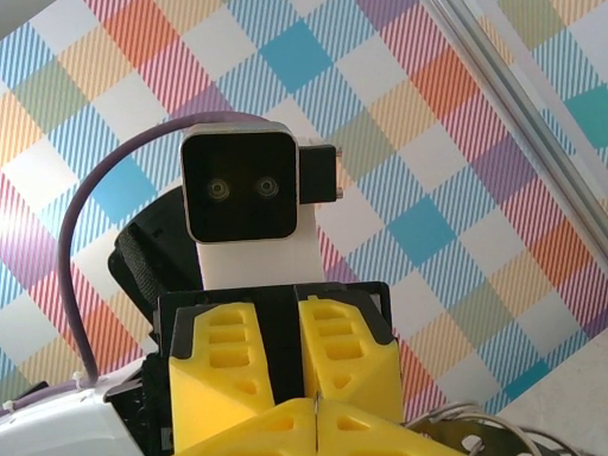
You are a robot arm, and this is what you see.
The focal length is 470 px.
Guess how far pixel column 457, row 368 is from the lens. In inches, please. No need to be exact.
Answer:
Pixel column 457, row 368 appears at a camera distance of 31 inches.
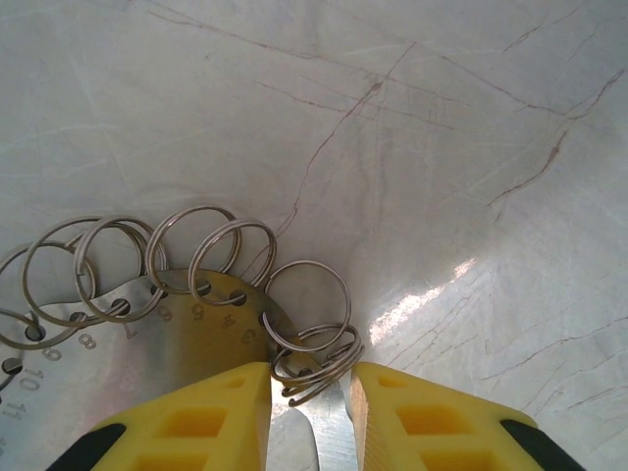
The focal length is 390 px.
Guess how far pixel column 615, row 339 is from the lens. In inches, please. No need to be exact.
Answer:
Pixel column 615, row 339 appears at a camera distance of 5 inches.
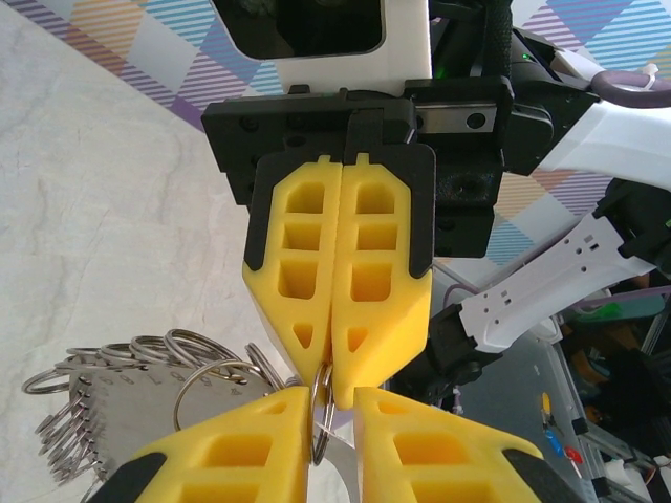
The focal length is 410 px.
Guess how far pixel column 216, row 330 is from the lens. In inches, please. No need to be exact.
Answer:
Pixel column 216, row 330 appears at a camera distance of 18 inches.
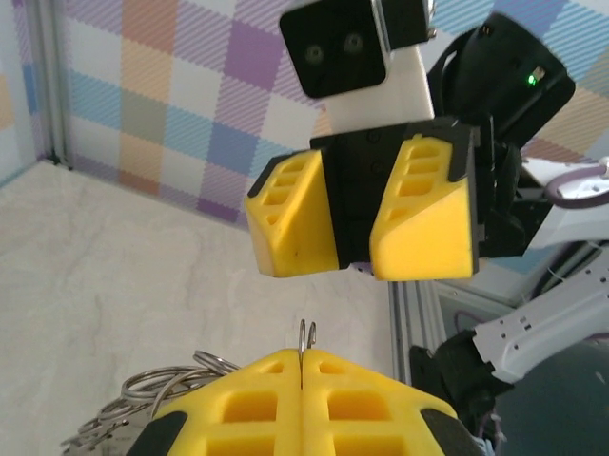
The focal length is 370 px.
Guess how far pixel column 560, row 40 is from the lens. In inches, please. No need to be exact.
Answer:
Pixel column 560, row 40 appears at a camera distance of 21 inches.
